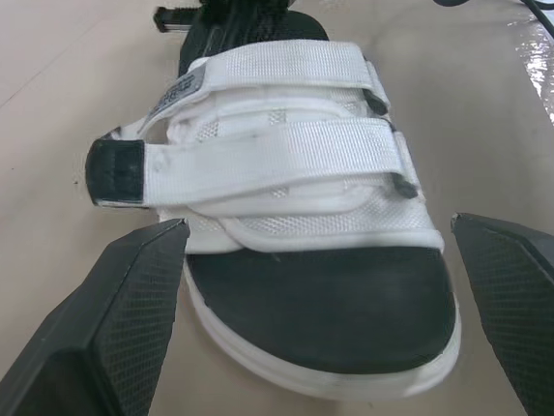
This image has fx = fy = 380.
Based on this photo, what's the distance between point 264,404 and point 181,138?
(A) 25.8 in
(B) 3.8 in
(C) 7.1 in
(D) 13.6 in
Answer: B
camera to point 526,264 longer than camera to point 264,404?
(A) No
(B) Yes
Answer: A
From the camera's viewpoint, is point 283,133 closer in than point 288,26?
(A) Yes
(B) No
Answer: A
